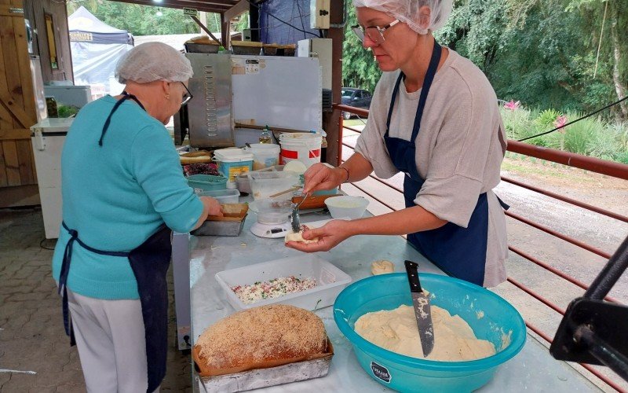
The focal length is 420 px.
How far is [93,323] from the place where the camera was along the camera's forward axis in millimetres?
1870

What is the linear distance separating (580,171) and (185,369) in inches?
441

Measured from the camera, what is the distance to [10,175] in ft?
19.7

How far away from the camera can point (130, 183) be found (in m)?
1.64

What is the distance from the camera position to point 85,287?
172 cm

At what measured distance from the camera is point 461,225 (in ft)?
4.80

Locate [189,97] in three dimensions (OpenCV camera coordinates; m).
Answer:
(-0.66, -0.52, 2.22)

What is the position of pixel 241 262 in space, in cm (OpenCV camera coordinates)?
(-31, 28, 182)

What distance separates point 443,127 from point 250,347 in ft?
3.18

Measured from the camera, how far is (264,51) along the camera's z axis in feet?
13.4

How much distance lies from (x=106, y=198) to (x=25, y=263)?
3.80 m

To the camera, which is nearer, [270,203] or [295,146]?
[270,203]

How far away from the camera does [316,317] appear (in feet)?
3.84

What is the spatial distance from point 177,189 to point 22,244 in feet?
14.9

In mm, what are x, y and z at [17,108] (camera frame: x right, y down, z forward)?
(-4063, -1200, 5781)

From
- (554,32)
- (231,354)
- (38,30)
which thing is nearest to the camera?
(231,354)

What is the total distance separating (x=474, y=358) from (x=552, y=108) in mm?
15187

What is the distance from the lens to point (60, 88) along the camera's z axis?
7129 mm

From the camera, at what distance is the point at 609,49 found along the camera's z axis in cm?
1117

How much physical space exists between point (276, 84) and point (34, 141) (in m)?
2.93

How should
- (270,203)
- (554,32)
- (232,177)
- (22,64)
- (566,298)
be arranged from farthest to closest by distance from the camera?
(554,32) → (22,64) → (566,298) → (232,177) → (270,203)

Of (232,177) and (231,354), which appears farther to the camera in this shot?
(232,177)

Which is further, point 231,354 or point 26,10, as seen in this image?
point 26,10
